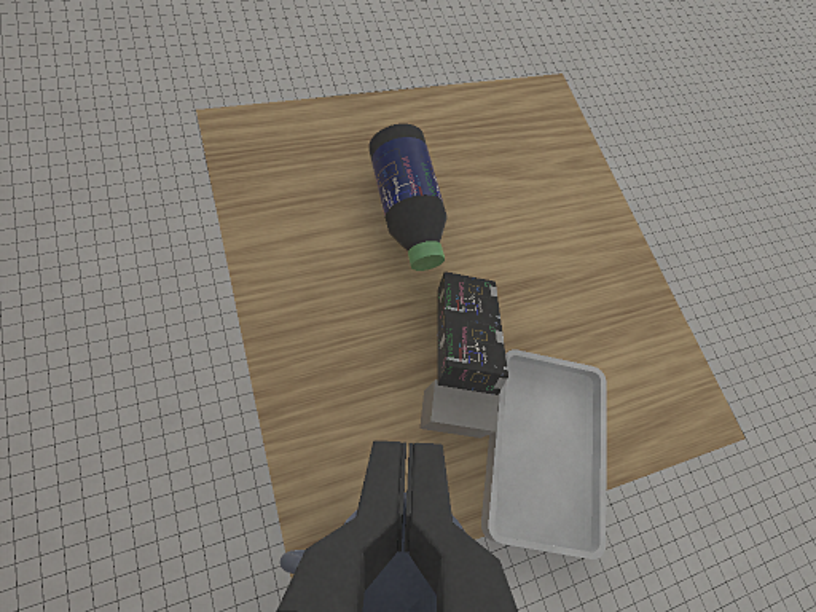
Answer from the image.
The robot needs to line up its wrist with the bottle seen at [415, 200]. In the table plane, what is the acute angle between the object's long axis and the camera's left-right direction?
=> 77°.
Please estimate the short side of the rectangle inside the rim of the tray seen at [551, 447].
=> 8 centimetres.
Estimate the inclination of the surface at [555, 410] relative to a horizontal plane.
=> 0°.
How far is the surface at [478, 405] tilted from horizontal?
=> 0°.
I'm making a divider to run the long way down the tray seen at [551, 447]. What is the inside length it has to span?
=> 14 centimetres.
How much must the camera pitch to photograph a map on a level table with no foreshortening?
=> 24°.
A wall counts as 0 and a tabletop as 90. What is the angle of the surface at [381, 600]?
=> 90°.
